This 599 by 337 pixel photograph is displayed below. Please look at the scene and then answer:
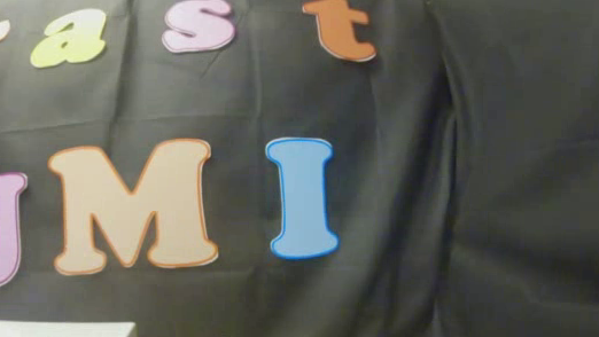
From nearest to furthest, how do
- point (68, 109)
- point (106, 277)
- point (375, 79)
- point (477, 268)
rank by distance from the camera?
point (106, 277)
point (68, 109)
point (477, 268)
point (375, 79)

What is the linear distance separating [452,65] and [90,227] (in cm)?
107.2

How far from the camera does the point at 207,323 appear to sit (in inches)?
27.21

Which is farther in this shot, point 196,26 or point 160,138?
point 196,26

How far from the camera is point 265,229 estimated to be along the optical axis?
77.5cm

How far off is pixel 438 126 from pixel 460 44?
12.30 inches

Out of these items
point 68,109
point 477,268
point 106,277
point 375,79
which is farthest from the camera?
point 375,79

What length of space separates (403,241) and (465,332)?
0.337m

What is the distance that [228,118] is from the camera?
829 millimetres

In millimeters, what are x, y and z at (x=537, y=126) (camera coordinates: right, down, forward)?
(562, -147, 740)

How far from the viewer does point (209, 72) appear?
0.864 metres

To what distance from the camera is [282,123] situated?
858 mm

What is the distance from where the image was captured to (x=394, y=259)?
2.788ft

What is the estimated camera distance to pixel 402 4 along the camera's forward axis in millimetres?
1081

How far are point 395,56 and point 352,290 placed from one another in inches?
28.80

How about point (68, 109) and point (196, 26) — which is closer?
point (68, 109)

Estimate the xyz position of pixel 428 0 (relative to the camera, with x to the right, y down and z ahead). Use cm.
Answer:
(46.5, -68.4, 111.4)

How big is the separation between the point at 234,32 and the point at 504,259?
0.931 m

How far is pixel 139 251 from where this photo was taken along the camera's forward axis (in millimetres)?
688

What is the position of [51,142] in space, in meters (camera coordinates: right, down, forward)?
(-0.552, -0.097, 0.707)

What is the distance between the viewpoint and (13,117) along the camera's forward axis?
70.7 cm

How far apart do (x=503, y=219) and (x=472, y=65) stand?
479mm

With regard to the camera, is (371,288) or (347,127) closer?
(371,288)
